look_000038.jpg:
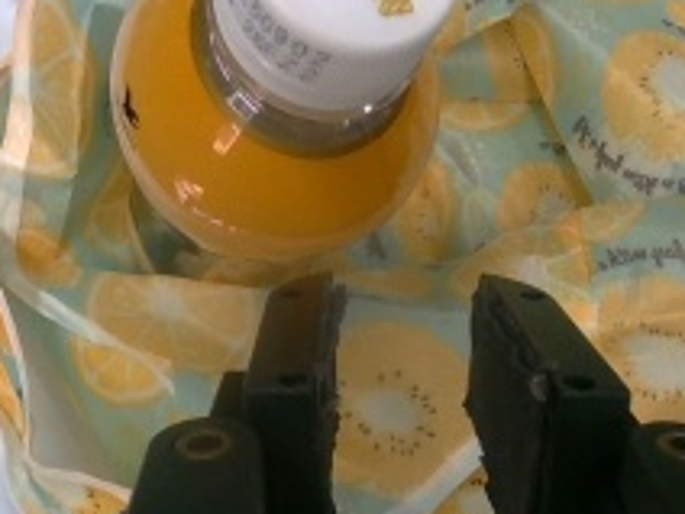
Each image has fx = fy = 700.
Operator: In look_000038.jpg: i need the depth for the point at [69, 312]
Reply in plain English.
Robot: The range from the camera to the point at [69, 312] is 19.6 cm.
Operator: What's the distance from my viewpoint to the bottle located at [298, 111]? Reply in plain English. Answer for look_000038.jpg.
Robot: The range from the camera to the bottle located at [298, 111] is 10.0 cm.
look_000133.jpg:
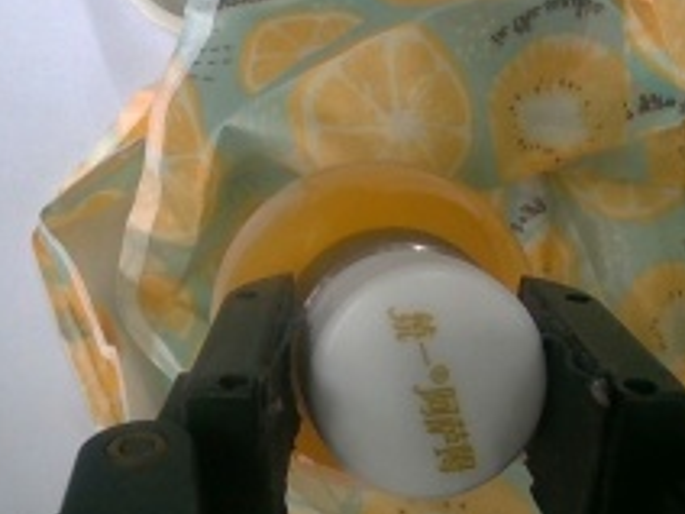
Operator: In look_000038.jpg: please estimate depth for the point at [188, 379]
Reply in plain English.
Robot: The camera sees the point at [188, 379] at a depth of 17.4 cm.
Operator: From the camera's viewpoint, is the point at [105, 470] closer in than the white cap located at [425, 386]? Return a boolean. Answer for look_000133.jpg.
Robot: true
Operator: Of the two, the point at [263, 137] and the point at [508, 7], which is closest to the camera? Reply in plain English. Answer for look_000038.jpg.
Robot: The nearer to the camera, of the point at [263, 137] and the point at [508, 7], is the point at [263, 137].
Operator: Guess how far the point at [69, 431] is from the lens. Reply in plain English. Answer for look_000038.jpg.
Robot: In camera coordinates, the point at [69, 431] has a depth of 19.4 cm.
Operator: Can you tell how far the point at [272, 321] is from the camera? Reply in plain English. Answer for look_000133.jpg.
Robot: As far as I can tell, the point at [272, 321] is 9.3 cm from the camera.
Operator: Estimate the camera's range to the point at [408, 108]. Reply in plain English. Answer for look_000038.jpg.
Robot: The distance from the camera to the point at [408, 108] comes out to 11.7 cm.
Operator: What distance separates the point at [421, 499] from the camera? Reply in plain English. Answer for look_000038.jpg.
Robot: The point at [421, 499] lies at roughly 17.6 cm from the camera.
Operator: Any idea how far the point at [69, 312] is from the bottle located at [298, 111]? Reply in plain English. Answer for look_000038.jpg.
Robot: The point at [69, 312] and the bottle located at [298, 111] sit about 12.4 cm from each other.
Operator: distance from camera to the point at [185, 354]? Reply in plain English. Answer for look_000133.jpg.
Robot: The camera is separated from the point at [185, 354] by 21.5 cm.
